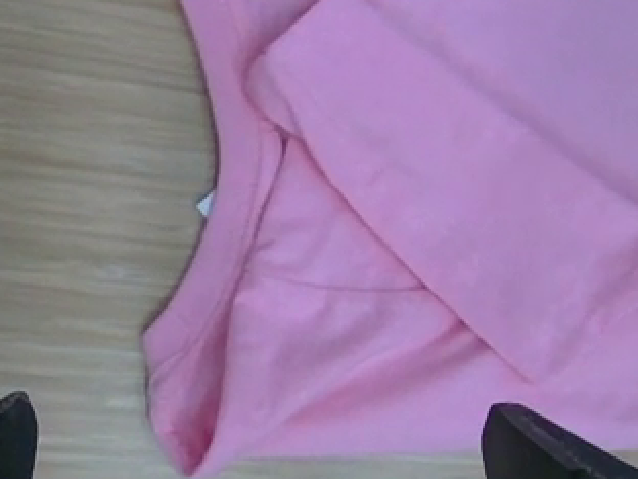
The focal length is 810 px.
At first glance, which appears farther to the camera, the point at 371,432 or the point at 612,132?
the point at 612,132

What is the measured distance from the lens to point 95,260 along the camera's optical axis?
30.6cm

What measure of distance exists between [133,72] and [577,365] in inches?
9.09

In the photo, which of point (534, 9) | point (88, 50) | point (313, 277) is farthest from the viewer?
point (534, 9)

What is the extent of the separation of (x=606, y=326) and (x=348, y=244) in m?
0.130

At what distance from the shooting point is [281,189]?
1.064 feet

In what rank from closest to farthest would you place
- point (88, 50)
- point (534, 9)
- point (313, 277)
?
1. point (88, 50)
2. point (313, 277)
3. point (534, 9)

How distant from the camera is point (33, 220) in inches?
11.78

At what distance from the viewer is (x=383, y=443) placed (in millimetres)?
340

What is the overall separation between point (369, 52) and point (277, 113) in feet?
0.153

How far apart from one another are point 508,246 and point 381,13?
112 mm

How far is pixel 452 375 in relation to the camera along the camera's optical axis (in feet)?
1.146

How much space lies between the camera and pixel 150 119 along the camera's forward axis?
31.0cm

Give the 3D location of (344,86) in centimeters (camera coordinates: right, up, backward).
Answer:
(1.0, 6.0, -32.8)

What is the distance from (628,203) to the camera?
367 mm

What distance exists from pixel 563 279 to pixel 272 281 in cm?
13.3

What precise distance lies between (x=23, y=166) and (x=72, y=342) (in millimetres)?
69

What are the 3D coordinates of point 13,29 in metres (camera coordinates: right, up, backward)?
(-0.112, 0.076, -0.295)

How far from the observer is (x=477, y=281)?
350 millimetres

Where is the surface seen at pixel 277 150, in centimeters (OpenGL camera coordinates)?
(-1.7, 3.5, -32.5)

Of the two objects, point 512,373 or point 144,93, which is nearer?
point 144,93

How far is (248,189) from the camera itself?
322mm

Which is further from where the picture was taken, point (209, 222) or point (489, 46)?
point (489, 46)
